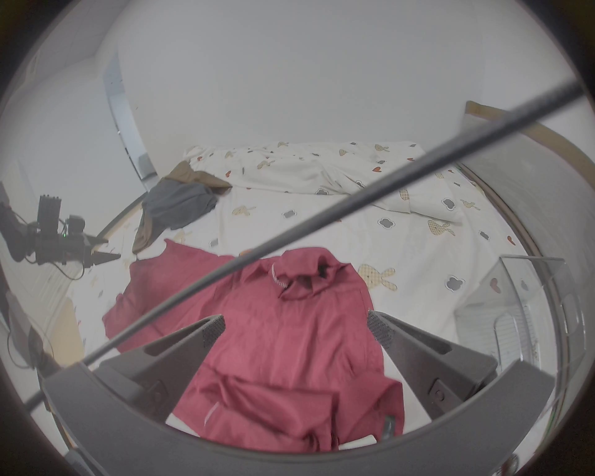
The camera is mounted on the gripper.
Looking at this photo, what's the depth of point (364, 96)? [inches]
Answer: approximately 26.0 inches
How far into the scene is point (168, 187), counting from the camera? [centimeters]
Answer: approximately 51.4 centimeters
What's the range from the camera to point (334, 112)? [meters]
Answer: approximately 0.759 meters
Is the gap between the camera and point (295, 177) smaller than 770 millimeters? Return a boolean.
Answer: true
